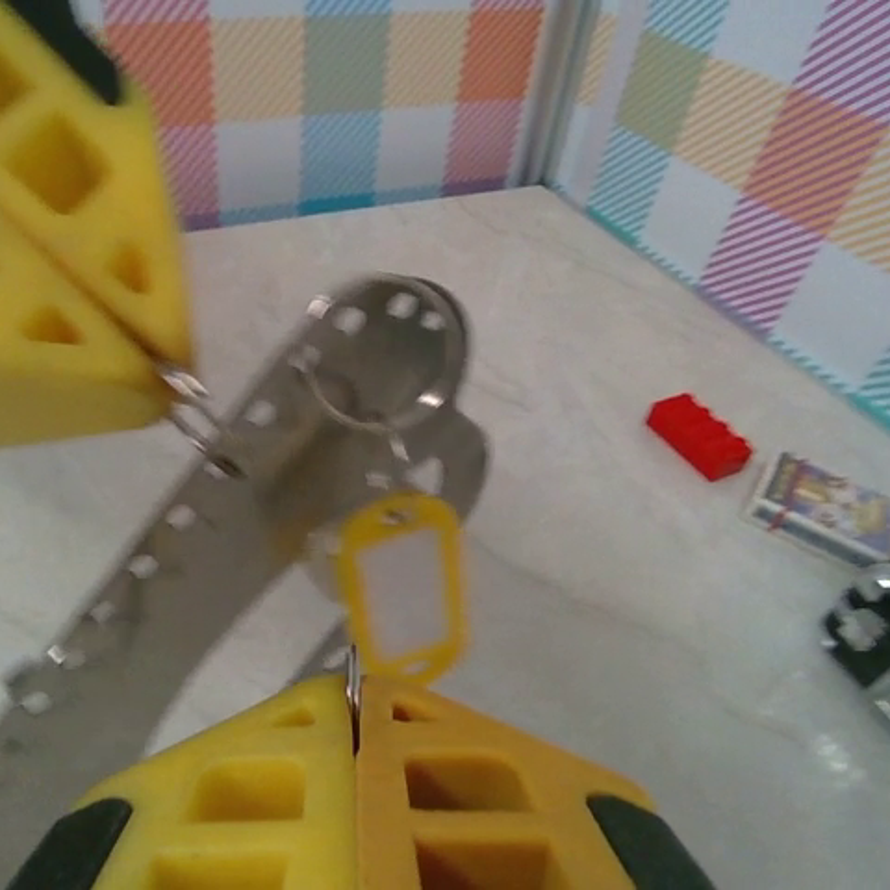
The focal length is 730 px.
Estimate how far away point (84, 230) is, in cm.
8.8
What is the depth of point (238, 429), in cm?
10.2
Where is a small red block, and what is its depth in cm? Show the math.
Location: (696, 434)
Endpoints: (660, 400), (737, 469)
Apparent size = sqrt((737 - 660)^2 + (469 - 400)^2) = 103 px
True size ≈ 6.7 cm
Distance from the camera = focal length * true size / apparent size = 730 * 6.7 / 103 = 47.5 cm
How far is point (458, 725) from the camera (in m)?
0.076
